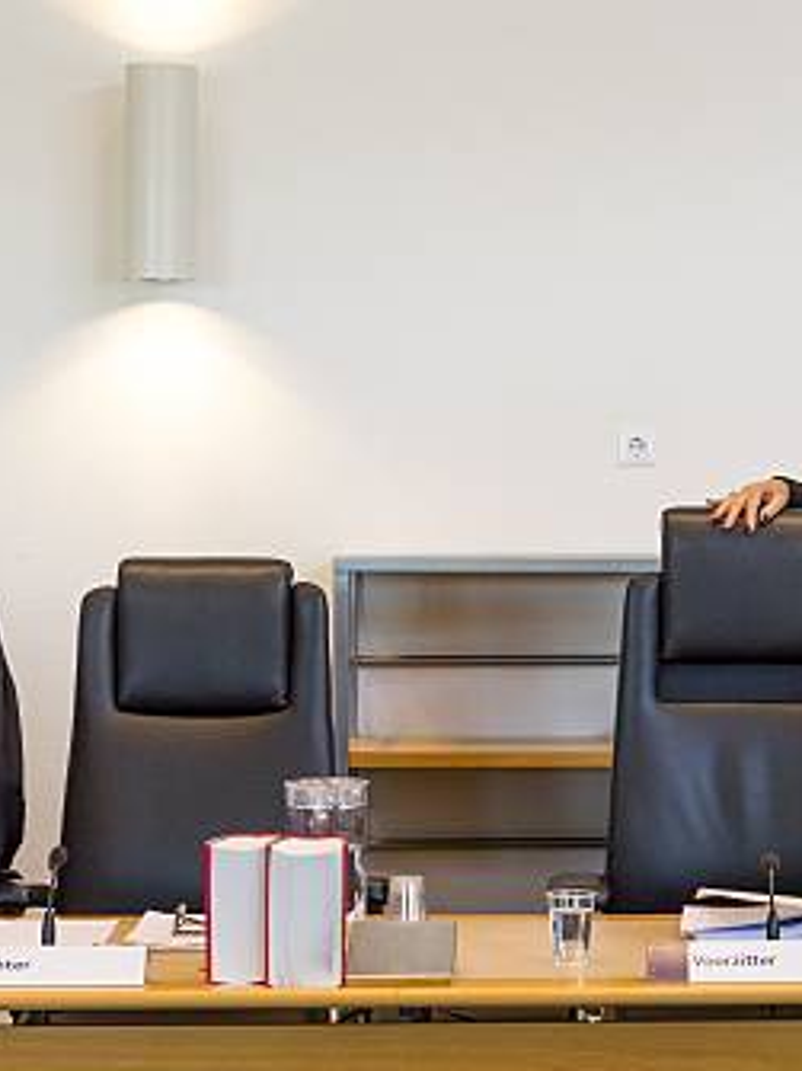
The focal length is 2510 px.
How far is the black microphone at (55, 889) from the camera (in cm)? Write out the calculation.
Edges: (60, 845), (46, 946)
Physical span across the line of sight ~ 12.6 cm
Span in the image = sqrt((60 - 46)**2 + (946 - 845)**2) = 102 px
Distance from the camera = focal length * physical span / span in the image = 2510 * 12.6 / 102 = 310.1 cm
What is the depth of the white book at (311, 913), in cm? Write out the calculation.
Edges: (307, 837), (307, 989)
Physical span across the line of sight ~ 17.8 cm
Span in the image = 989 - 837 = 152 px
Distance from the camera = focal length * physical span / span in the image = 2510 * 17.8 / 152 = 293.9 cm
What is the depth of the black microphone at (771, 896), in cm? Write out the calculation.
Edges: (770, 852), (773, 940)
Physical span across the line of sight ~ 10.9 cm
Span in the image = sqrt((773 - 770)**2 + (940 - 852)**2) = 88 px
Distance from the camera = focal length * physical span / span in the image = 2510 * 10.9 / 88 = 310.9 cm
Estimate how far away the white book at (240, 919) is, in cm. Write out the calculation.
Edges: (241, 834), (230, 985)
Physical span across the line of sight ~ 17.8 cm
Span in the image = sqrt((241 - 230)**2 + (985 - 834)**2) = 151 px
Distance from the camera = focal length * physical span / span in the image = 2510 * 17.8 / 151 = 295.9 cm
